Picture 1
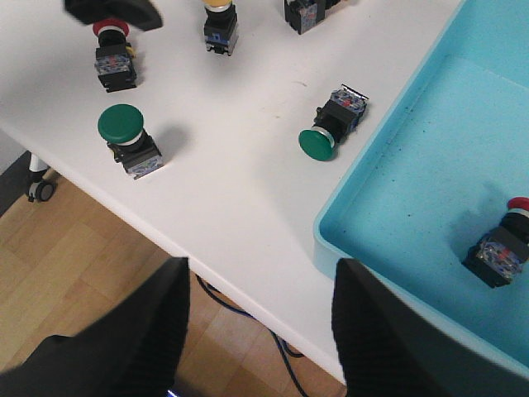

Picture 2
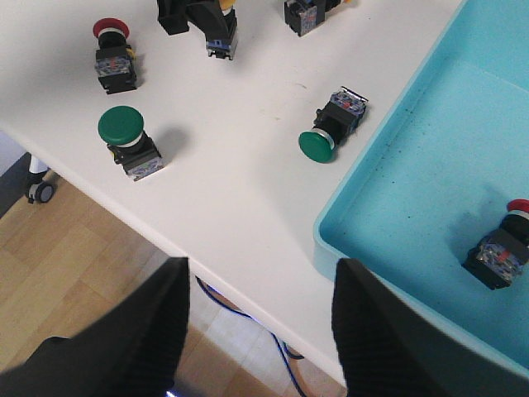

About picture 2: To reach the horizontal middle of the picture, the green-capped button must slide right.
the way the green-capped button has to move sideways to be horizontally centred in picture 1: right.
